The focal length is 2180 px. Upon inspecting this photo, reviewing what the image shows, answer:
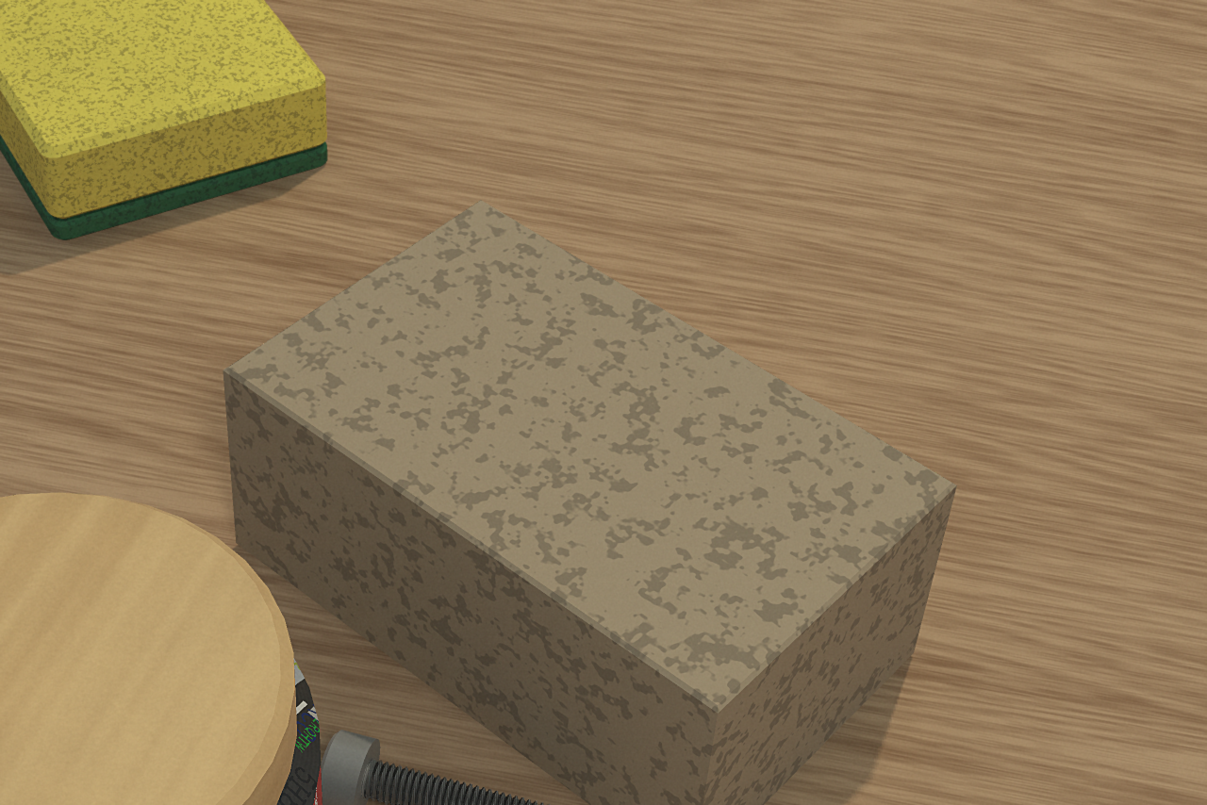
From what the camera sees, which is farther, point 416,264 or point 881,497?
point 416,264

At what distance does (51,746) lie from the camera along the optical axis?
1.010ft

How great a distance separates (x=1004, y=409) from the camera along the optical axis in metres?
0.51

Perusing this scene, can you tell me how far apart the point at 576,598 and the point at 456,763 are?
56 mm

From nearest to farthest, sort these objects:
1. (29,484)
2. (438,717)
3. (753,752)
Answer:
(753,752), (438,717), (29,484)

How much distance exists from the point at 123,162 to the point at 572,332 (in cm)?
14.3

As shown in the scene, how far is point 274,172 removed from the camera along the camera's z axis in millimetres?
550

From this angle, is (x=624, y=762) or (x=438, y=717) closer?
(x=624, y=762)

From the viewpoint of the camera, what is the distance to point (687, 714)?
382 millimetres

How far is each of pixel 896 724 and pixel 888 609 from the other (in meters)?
0.03

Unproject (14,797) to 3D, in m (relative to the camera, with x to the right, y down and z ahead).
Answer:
(-0.081, 0.055, 0.301)

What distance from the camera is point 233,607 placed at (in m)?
0.33

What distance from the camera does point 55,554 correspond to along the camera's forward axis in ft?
1.09

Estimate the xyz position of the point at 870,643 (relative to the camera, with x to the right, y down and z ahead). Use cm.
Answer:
(5.2, 4.7, 42.6)

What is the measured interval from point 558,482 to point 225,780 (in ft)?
0.40

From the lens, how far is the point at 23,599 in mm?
327

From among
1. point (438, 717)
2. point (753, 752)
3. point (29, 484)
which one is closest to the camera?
point (753, 752)

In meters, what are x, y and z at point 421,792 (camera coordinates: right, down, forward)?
(-0.034, 0.073, 0.409)

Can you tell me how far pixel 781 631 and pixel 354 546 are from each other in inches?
3.61

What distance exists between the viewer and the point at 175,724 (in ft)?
1.02

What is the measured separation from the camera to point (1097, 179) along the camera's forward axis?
0.58 m

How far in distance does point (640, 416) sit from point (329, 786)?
92 mm

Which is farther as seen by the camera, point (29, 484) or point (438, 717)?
point (29, 484)
